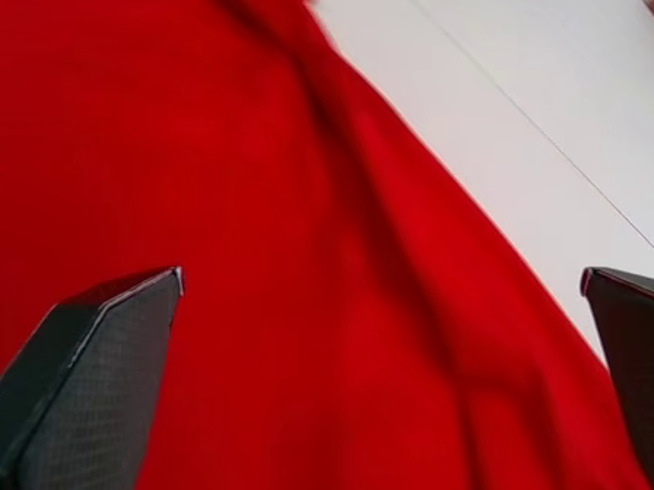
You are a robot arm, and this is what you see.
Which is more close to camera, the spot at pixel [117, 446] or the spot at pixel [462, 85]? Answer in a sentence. The spot at pixel [117, 446] and the spot at pixel [462, 85] differ in depth, and the closer of them is the spot at pixel [117, 446].
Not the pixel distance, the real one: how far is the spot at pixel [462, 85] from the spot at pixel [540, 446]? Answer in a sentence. The actual distance between the spot at pixel [462, 85] and the spot at pixel [540, 446] is close to 0.221 metres.
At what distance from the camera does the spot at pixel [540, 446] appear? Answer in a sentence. The spot at pixel [540, 446] lies at roughly 0.188 metres from the camera.
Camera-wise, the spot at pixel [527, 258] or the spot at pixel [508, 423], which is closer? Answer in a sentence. Checking the spot at pixel [527, 258] against the spot at pixel [508, 423], the one with less depth is the spot at pixel [508, 423].
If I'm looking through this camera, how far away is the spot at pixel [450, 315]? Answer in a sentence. In camera coordinates, the spot at pixel [450, 315] has a depth of 0.210 metres.
